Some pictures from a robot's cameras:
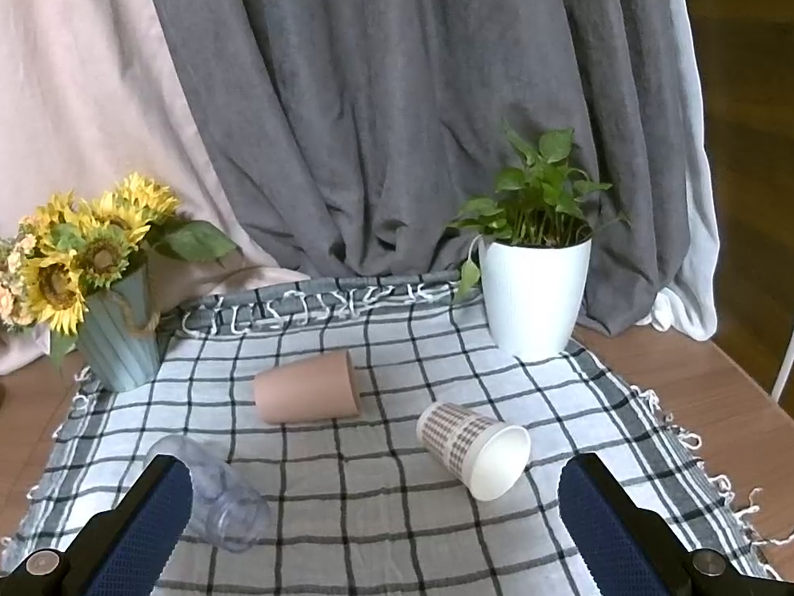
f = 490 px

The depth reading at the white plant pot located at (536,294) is 552 millimetres.
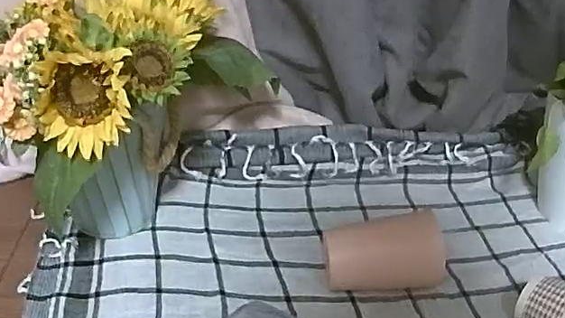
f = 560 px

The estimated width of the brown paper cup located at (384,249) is 71 millimetres.
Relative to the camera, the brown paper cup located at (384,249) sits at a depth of 494 millimetres.
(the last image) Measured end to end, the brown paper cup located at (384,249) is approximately 111 millimetres.
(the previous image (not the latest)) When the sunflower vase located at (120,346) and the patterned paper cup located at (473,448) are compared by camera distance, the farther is the sunflower vase.
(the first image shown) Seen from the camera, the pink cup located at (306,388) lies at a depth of 515 millimetres.
